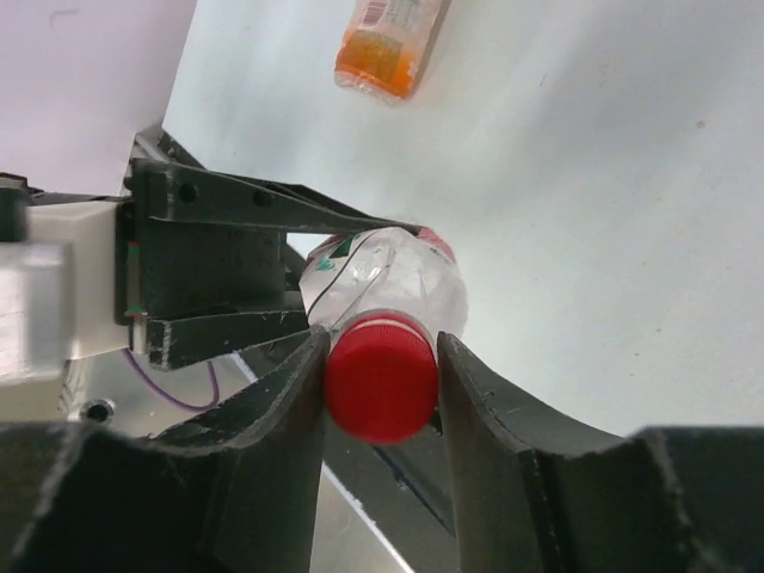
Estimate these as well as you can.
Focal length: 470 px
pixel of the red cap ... (379, 376)
